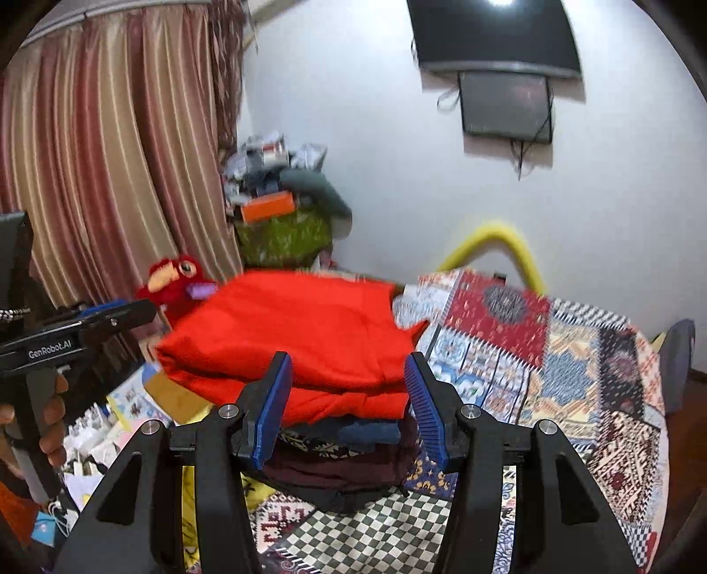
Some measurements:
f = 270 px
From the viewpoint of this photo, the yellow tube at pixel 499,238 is 110.8 cm away.
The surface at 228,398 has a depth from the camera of 20.0 cm.
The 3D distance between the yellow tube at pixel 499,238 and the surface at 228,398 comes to 126.7 cm.
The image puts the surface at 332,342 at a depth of 22.9 cm.
